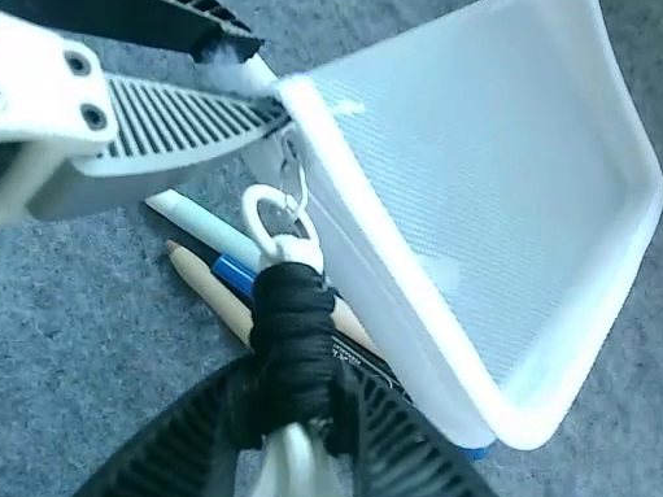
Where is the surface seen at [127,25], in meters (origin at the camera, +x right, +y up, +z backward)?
(-0.047, 0.051, -0.137)

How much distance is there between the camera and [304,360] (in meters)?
0.113

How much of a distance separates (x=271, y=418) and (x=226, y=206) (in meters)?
0.153

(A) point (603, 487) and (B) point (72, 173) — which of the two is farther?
(A) point (603, 487)

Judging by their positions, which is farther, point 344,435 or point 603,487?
point 603,487

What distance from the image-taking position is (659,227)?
292 millimetres

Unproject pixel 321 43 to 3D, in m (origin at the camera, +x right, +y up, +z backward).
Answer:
(-0.005, 0.096, -0.277)

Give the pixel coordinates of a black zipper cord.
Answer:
(288,332)

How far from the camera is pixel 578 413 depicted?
0.871 ft

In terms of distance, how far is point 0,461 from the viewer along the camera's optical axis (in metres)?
0.215

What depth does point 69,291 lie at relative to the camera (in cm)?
23.4

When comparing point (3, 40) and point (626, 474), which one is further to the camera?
point (626, 474)

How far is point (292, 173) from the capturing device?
157 mm

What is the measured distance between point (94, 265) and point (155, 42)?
121 mm

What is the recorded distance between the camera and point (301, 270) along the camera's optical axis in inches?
4.75

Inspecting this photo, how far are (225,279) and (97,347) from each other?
2.21 inches

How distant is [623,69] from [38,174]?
304 mm

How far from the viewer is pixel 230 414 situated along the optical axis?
10.7cm
